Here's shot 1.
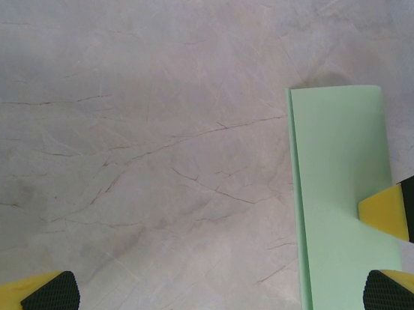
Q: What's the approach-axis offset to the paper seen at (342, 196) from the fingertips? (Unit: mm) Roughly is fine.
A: roughly 139 mm
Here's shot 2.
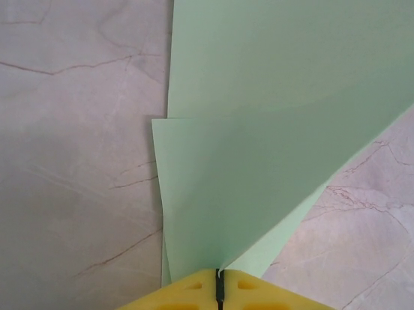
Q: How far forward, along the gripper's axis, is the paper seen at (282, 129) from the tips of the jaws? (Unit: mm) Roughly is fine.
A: roughly 45 mm
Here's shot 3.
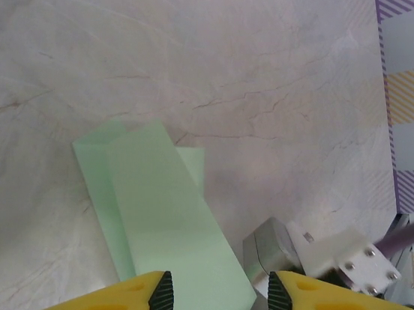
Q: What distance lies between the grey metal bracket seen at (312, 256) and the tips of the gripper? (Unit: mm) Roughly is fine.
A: roughly 49 mm
